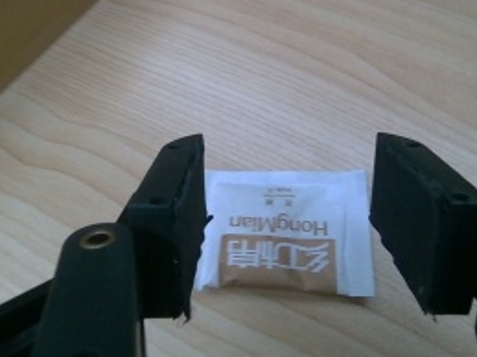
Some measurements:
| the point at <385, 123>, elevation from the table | 0 mm |
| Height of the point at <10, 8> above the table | 32 mm |
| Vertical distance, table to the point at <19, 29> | 20 mm |
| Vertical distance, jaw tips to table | 58 mm |
